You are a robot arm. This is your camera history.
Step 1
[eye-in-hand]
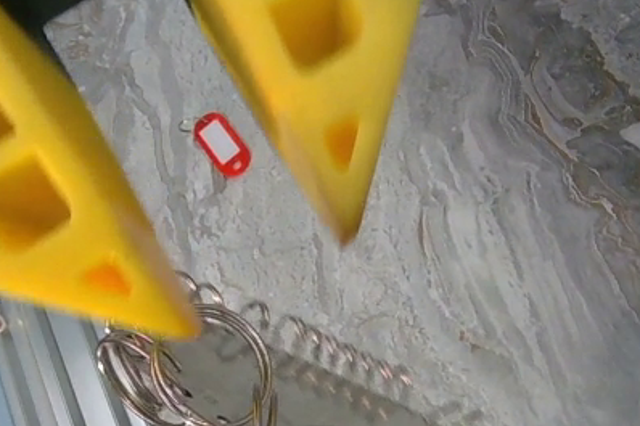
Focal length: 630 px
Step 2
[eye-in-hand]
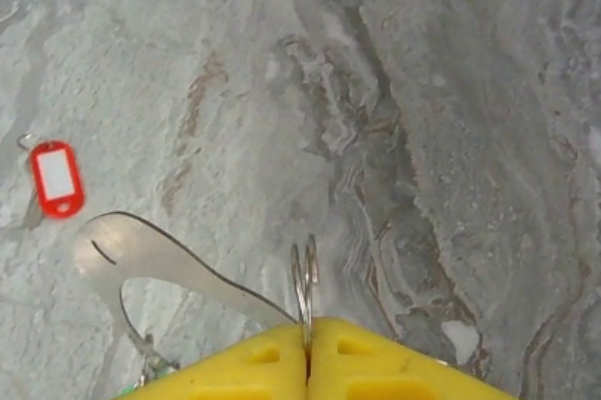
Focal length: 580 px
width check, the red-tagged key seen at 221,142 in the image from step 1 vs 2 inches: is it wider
No

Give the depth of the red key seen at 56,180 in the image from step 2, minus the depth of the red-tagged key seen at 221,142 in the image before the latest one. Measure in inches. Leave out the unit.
-3.1

